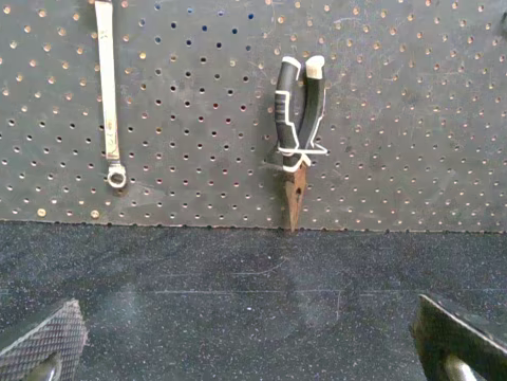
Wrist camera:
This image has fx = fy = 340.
The side offset from the fingertips to the wrench located at [107, 85] works out to 13.0 cm to the left.
For pointing at the wrench located at [107, 85], the required shift in the wrist image is up.
